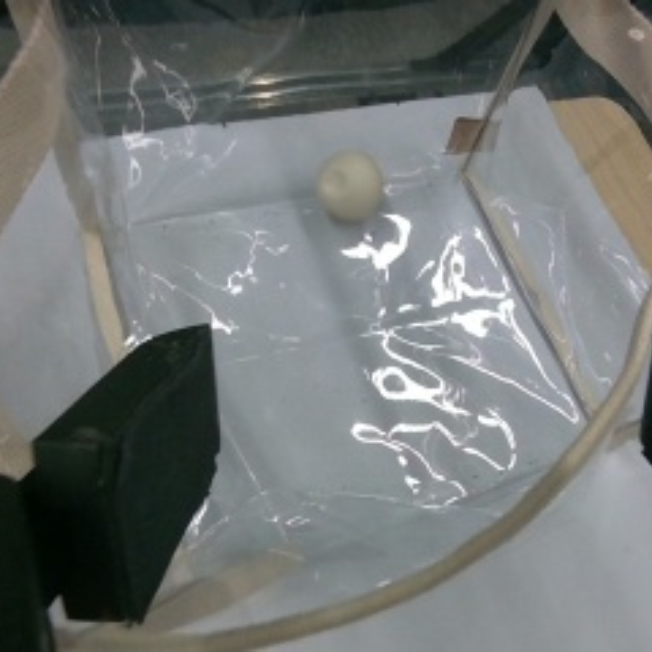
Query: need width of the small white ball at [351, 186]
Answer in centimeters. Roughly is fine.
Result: Probably around 4 centimeters.
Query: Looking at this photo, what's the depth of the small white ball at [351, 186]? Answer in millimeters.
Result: 376 millimeters.
